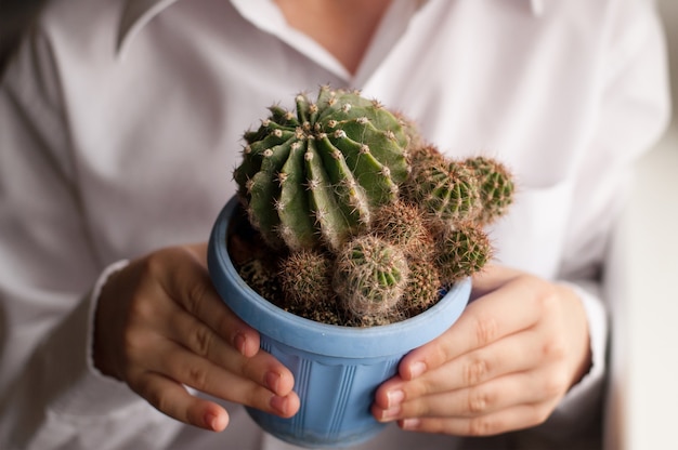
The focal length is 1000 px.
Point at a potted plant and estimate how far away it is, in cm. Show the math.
Pixel: (348, 252)
Edges: (309, 444), (377, 103)
Apparent span = √((377 − 309)² + (444 − 103)²) = 348 px
Physical span ≈ 16.4 cm
Depth = focal length × physical span ÷ apparent span = 1000 × 16.4 ÷ 348 = 47.1 cm
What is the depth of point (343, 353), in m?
0.460
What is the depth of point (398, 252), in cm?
45.8
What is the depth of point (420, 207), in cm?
47.4
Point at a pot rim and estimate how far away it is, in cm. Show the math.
Pixel: (318, 330)
Edges: (212, 280), (435, 336)
Apparent span = √((435 − 212)² + (336 − 280)²) = 230 px
Physical span ≈ 10.7 cm
Depth = focal length × physical span ÷ apparent span = 1000 × 10.7 ÷ 230 = 46.5 cm
